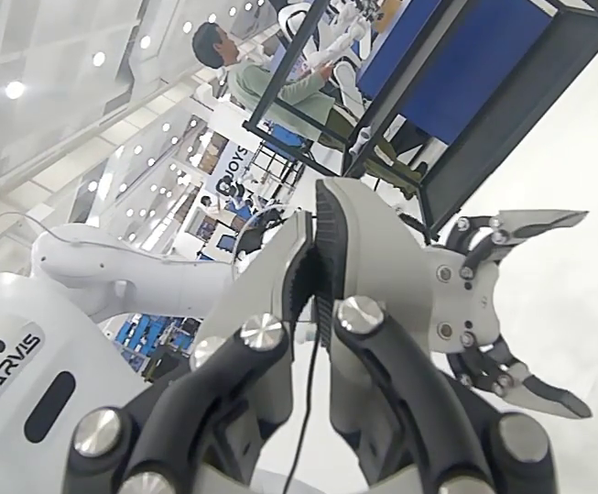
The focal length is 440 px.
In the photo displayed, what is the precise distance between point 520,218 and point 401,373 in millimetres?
230

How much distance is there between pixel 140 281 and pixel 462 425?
613 mm

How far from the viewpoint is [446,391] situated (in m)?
0.076

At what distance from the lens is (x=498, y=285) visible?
558 millimetres

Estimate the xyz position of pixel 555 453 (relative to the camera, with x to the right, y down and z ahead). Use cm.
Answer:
(22.5, 17.8, 38.1)

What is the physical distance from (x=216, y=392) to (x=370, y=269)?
4.3 cm

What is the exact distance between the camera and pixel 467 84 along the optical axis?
173.4cm

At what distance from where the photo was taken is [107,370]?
480 mm

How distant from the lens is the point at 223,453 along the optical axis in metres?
0.080

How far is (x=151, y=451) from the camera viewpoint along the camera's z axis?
0.228 feet

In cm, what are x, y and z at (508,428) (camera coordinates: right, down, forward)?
(3.4, 2.9, 7.1)

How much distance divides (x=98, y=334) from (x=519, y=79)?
4.814 ft

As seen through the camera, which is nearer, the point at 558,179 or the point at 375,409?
the point at 375,409

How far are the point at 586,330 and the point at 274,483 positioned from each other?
1.331ft

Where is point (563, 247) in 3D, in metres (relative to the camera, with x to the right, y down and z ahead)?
(0.306, -0.001, 0.487)

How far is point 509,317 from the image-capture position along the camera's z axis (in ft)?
1.686

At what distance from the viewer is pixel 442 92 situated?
5.790 feet

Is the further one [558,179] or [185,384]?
[558,179]

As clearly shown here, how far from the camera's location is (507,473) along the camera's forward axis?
6.6 centimetres

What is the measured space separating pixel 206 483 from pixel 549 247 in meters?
0.545

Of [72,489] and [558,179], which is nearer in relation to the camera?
[72,489]
